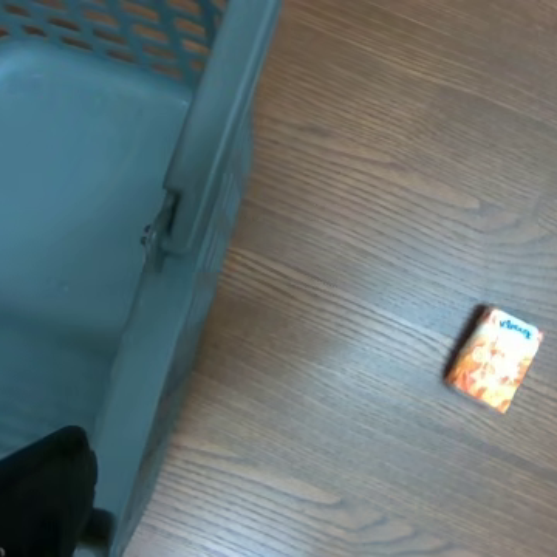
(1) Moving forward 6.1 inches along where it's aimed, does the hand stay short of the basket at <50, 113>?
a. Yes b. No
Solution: a
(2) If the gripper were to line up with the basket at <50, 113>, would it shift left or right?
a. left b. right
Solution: a
